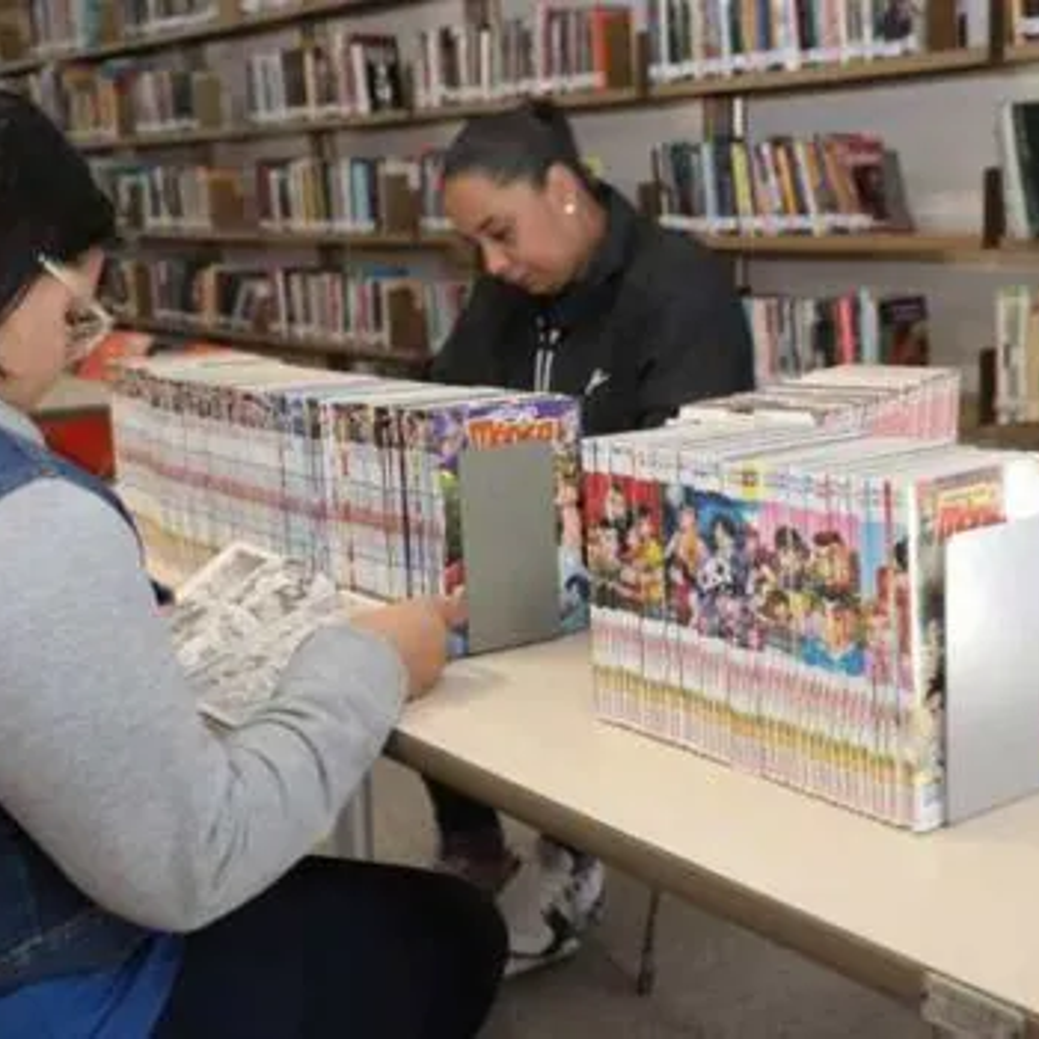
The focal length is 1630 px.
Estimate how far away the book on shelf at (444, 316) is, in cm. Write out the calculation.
Edge pixels: (435, 280), (435, 353)
Real size ≈ 22.1 cm
Size in the image = 353 − 280 = 73 px
Depth = focal length × real size ÷ size in the image = 1630 × 22.1 ÷ 73 = 493.5 cm
